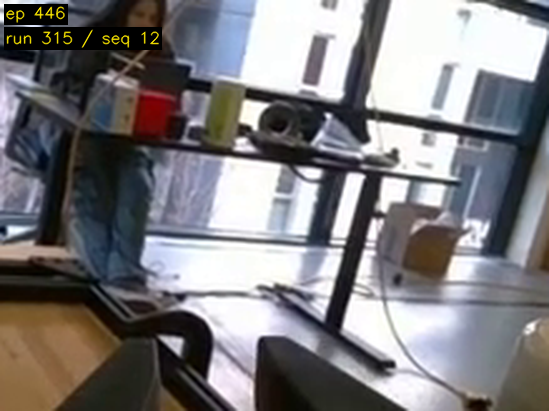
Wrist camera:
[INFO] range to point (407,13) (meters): 4.47
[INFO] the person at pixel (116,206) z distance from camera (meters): 2.85
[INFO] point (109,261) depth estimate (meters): 2.89
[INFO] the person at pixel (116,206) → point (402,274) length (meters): 2.16
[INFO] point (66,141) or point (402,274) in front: point (66,141)
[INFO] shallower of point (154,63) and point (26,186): point (154,63)
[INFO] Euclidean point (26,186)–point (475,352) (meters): 2.11
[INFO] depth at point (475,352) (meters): 3.74
